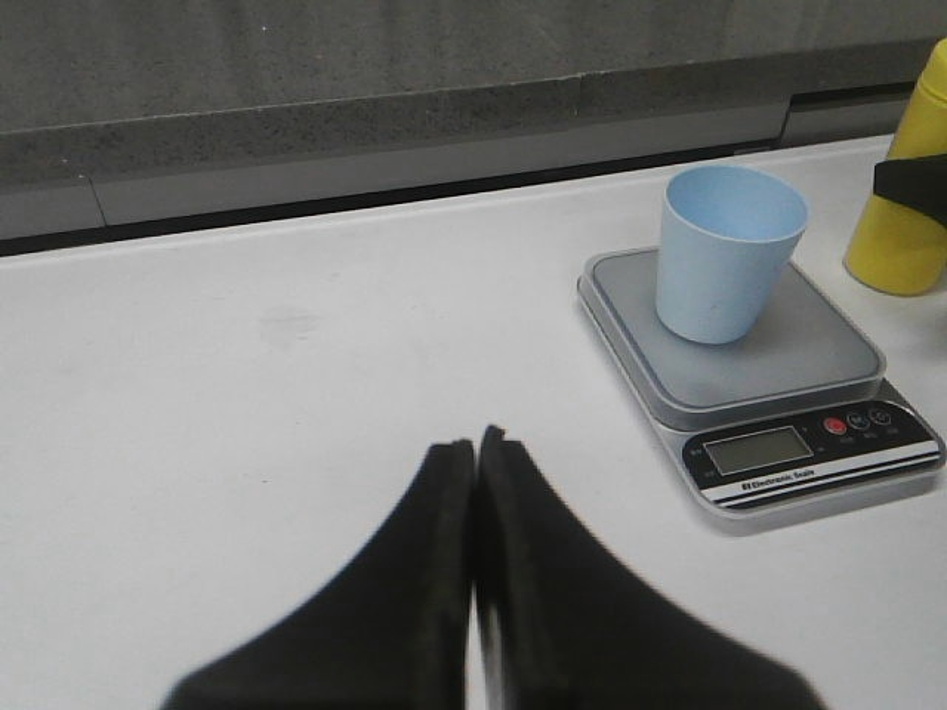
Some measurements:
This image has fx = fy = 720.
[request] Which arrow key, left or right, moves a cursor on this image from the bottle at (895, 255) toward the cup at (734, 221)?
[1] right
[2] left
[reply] [2]
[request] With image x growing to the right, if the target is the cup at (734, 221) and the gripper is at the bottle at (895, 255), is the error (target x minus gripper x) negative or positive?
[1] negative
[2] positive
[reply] [1]
